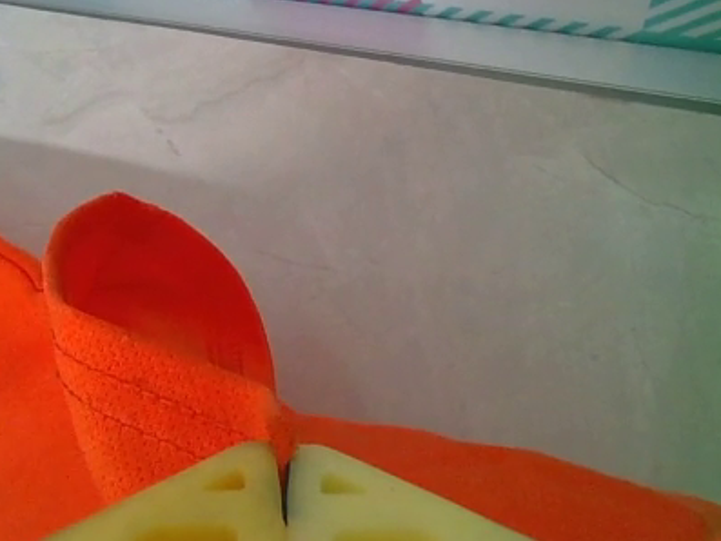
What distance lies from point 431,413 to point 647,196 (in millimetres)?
104

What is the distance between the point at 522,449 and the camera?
23.4cm

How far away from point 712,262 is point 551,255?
0.05m

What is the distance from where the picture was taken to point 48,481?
0.25m

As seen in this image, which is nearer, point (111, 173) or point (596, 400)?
point (596, 400)

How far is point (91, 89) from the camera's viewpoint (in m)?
0.31

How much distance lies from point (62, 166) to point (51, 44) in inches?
2.69

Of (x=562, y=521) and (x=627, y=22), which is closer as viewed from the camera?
(x=562, y=521)

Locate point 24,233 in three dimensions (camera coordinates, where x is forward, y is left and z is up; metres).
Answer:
(0.292, 0.145, 0.016)

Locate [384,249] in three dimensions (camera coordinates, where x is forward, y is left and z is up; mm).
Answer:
(264, -8, 8)

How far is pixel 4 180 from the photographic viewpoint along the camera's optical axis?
11.91 inches

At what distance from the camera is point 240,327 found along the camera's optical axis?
0.543ft

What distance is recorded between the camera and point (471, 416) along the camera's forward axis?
0.797 ft

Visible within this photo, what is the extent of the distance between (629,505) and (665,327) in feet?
0.19

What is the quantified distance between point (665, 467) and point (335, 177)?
146mm

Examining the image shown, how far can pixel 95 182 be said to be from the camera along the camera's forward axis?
11.55 inches

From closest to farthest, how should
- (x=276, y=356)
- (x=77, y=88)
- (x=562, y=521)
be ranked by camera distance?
(x=562, y=521)
(x=276, y=356)
(x=77, y=88)

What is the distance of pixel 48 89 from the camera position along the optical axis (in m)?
0.31

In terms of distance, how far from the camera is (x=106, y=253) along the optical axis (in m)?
0.16

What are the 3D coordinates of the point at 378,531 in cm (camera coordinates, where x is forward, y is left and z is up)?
(7.3, -0.2, -2.6)

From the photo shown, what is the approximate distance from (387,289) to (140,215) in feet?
0.38

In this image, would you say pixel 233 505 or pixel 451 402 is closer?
pixel 233 505

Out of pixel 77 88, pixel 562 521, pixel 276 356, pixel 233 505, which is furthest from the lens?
pixel 77 88
